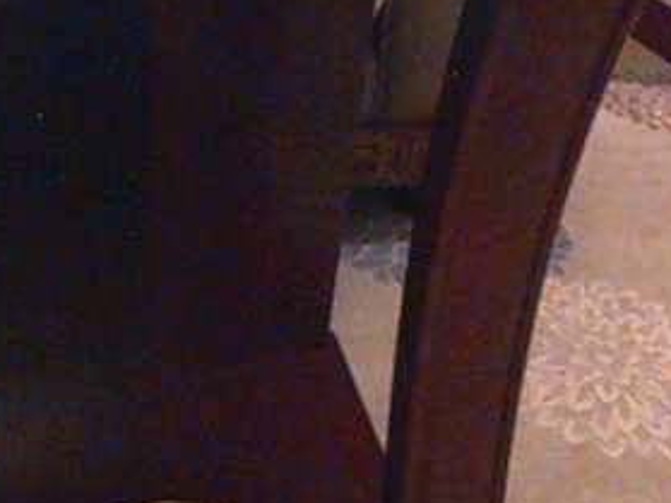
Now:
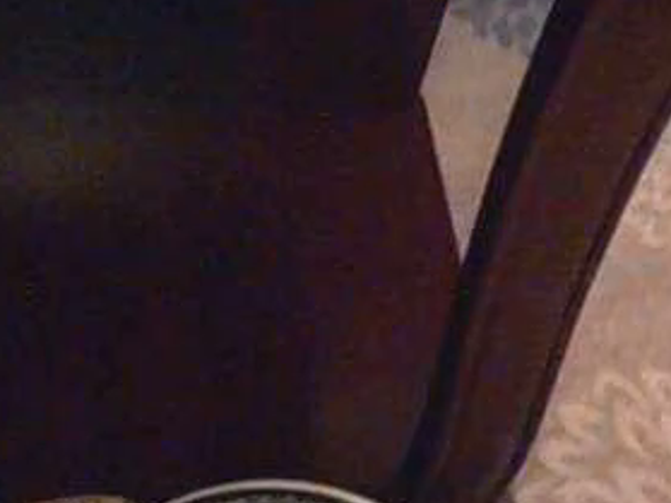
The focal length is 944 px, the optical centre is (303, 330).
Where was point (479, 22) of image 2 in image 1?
[379, 269]
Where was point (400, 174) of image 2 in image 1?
[322, 403]
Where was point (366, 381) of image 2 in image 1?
out of view
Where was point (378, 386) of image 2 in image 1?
out of view
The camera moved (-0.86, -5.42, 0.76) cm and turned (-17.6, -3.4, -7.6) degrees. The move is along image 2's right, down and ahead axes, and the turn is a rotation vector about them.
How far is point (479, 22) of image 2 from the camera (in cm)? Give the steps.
Same point in image 1: (379, 269)
Lens distortion: small
Without the rotation = (379, 269) rotated by (17.6, 3.4, 7.6) degrees = (472, -23)
Disparity in y = -23 - 22 = -45 px
Pixels from centre = -23 - 330 = -353 px
Depth = (focal length * move down - pixels from centre * move ahead) / disparity = (944 * (-5.42) - (-353) * 0.76) / (-45) = (-5116.48 - (-268.28)) / (-45) = -4848.2 / (-45) = 107.7 cm
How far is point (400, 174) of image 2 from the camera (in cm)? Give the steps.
Same point in image 1: (322, 403)
Lens distortion: small
Without the rotation = (322, 403) rotated by (17.6, 3.4, 7.6) degrees = (389, 115)
Disparity in y = 115 - 174 = -59 px
Pixels from centre = 115 - 330 = -215 px
Depth = (focal length * move down - pixels from centre * move ahead) / disparity = (944 * (-5.42) - (-215) * 0.76) / (-59) = (-5116.48 - (-163.4)) / (-59) = -4953.08 / (-59) = 84.0 cm
